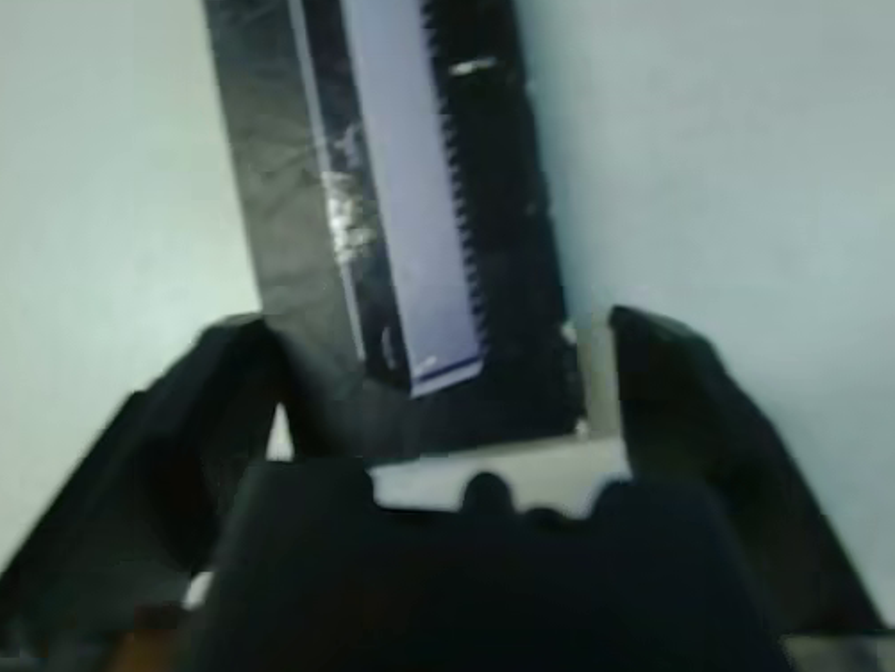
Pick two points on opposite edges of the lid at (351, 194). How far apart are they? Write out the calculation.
Real size ≈ 5.4 cm
Edge pixels: (244, 213), (539, 162)
Size in pixels = √((539 − 244)² + (213 − 162)²) = 299 px
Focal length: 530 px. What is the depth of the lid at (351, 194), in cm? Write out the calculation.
Depth = focal length × real size / size in pixels = 530 × 5.4 / 299 = 9.6 cm
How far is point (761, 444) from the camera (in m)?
0.072
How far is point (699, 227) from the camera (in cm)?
11.0
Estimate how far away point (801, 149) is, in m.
0.108
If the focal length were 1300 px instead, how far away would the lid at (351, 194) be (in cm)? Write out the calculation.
Depth = focal length × real size / size in pixels = 1300 × 5.4 / 299 = 23.5 cm
